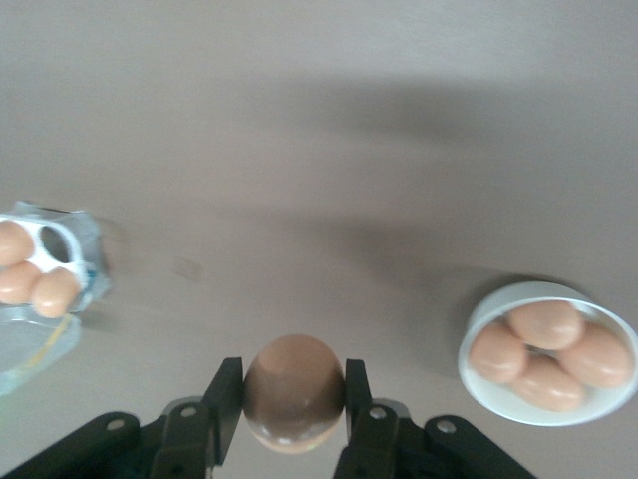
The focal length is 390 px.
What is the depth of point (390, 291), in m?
0.34
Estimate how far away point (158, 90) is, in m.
0.32
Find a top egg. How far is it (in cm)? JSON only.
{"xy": [548, 324], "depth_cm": 26.2}
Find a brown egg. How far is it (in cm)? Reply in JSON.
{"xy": [545, 386], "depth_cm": 29.0}
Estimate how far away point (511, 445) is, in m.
0.38
